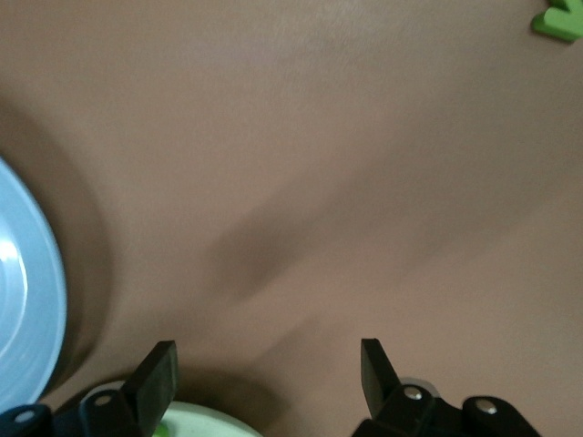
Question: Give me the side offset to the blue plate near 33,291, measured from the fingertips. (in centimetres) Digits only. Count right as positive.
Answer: -12.3

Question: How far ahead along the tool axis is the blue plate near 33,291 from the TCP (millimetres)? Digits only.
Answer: 20

